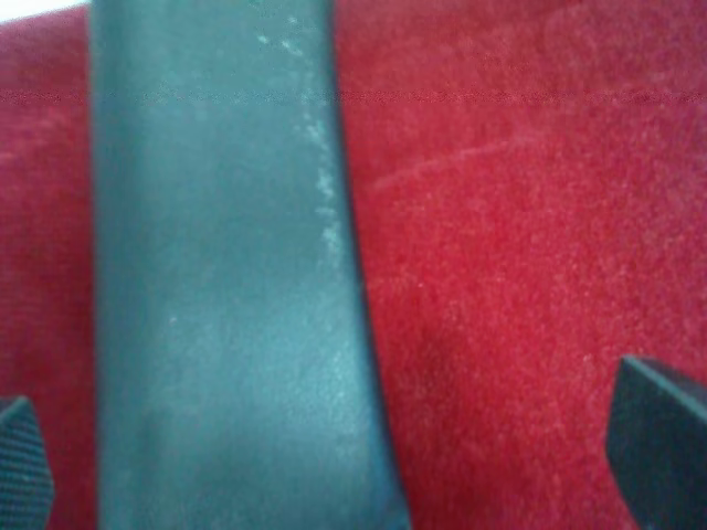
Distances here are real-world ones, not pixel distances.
dist the point at (430,339) to the point at (82,510)? Around 4.1 in
Do you think the case seen at (221,276) or the point at (360,101) is closer to the camera? The case seen at (221,276)
I need the actual distance from the point at (378,437) to the case seen at (221,276), not the on-screen one. Around 2.1 in
Compare the depth of the point at (345,420) and the point at (82,510). Which is farther? The point at (82,510)
At what distance from the camera does the point at (430,339) appear? Around 7.3 in
How far back from the lens is the point at (378,437)? Around 6.3 in
How far is the point at (665,212) from where the picture was taken? Around 7.4 in
what depth is the point at (530,458) at Around 6.9 in
